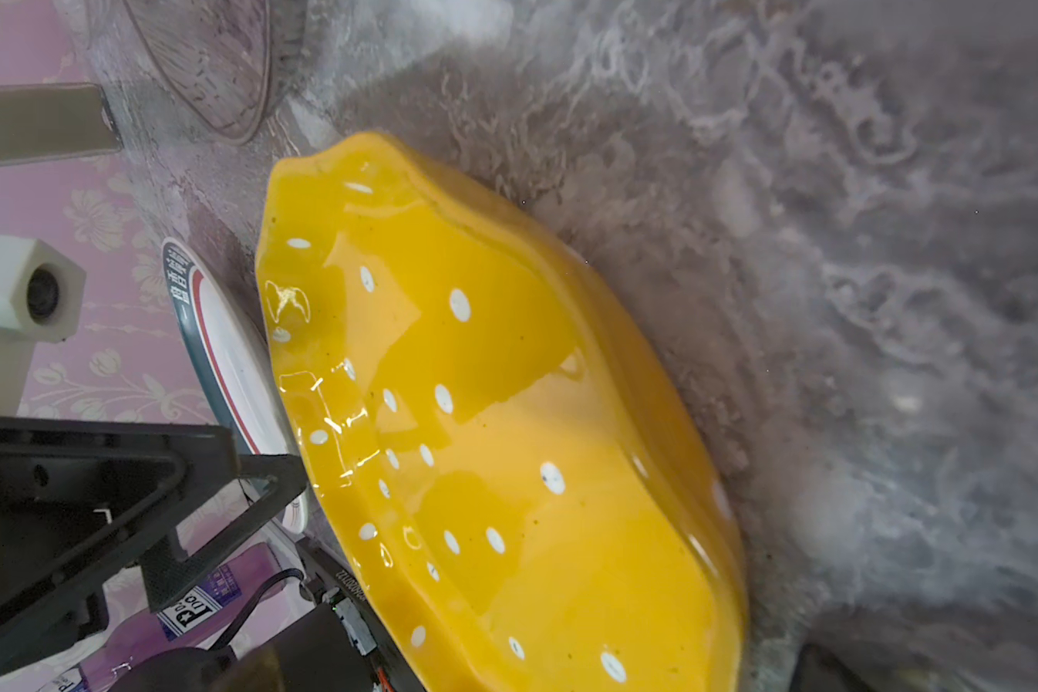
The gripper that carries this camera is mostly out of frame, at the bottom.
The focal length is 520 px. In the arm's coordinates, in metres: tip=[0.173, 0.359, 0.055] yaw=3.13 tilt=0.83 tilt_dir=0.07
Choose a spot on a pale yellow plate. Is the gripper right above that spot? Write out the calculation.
Pale yellow plate: at (520, 491)
Where the gripper would land: (636, 571)
Offset right in the image ≈ -0.036 m
Offset up in the image ≈ -0.001 m
Image right, in the arm's axes = (cos(yaw), sin(yaw)) = (cos(3.13), sin(3.13)) = (-1.000, 0.012)
Image up, in the arm's axes = (-sin(yaw), cos(yaw)) = (-0.012, -1.000)
Move = offset right * image right + offset up * image up = -0.036 * (-1.000, 0.012) + (-0.001) * (-0.012, -1.000) = (0.036, 0.001) m
Goal = tip + move = (0.173, 0.359) + (0.036, 0.001) = (0.209, 0.360) m
Distance to move = sqrt(0.036^2 + 0.001^2) = 0.036 m
Lined up (within 0.02 m)? 0.036 >= 0.02, so no
